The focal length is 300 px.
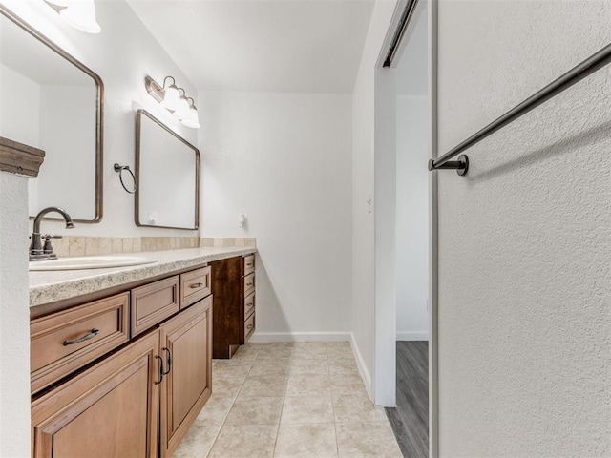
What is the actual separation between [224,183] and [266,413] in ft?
6.44

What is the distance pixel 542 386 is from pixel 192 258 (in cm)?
126

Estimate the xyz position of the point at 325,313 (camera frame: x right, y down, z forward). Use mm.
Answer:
(187, 808, 2836)

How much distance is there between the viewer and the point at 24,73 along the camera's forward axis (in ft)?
3.89

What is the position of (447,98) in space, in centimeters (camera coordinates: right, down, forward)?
(37, -34, 77)

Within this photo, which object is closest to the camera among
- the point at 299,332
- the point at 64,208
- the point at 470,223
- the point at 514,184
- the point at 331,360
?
the point at 514,184

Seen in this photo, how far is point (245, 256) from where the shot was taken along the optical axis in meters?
2.49

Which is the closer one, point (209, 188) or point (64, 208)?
point (64, 208)

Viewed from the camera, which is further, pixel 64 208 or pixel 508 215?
pixel 64 208

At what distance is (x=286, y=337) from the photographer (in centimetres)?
281

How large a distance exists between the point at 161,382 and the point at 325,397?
106cm

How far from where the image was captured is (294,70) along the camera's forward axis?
97.3 inches

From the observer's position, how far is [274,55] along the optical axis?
2275mm

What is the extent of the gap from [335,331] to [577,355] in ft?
8.45

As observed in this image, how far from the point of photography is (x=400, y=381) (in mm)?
1992

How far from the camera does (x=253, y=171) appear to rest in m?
2.84

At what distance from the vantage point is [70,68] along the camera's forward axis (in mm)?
1409

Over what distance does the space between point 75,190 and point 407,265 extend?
101 inches

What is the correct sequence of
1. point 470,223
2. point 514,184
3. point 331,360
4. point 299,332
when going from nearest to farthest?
point 514,184
point 470,223
point 331,360
point 299,332

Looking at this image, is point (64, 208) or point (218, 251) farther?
point (218, 251)

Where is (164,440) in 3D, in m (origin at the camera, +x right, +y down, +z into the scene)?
(-0.52, 0.78, 1.10)

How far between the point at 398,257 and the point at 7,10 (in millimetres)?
2867

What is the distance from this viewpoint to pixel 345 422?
5.11ft
